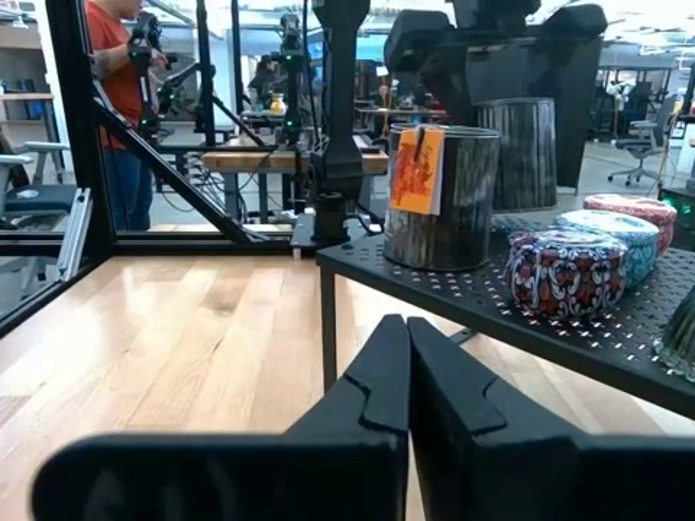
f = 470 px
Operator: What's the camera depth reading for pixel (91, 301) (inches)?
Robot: Pixel (91, 301) sits about 23.5 inches away.
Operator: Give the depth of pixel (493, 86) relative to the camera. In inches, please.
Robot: 15.8 inches or so.
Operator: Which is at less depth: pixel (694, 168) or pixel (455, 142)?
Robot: It's pixel (455, 142).
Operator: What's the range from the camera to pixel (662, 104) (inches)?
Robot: Somewhere near 133.7 inches.
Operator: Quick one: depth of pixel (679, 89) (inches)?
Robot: Roughly 130.1 inches from the viewpoint.
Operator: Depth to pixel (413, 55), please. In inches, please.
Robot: Looks like 15.6 inches.
